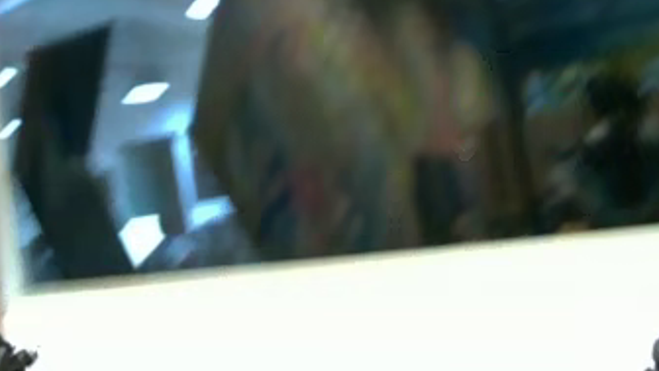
Input: Tell me the distance from the viewpoint to pixel (393, 40). Reply in plain English.
Output: The depth of pixel (393, 40) is 35.5 inches.
Input: Looking at this photo, what's the depth of pixel (522, 22)? Reply in plain English.
Output: In camera coordinates, pixel (522, 22) has a depth of 32.2 inches.
Input: Quick one: depth of pixel (571, 140)? Reply in plain English.
Output: From the lens, pixel (571, 140) is about 30.7 inches away.
Input: Say whether pixel (632, 275) is located less than 10 inches from the camera that shot this. Answer yes or no.
Output: No
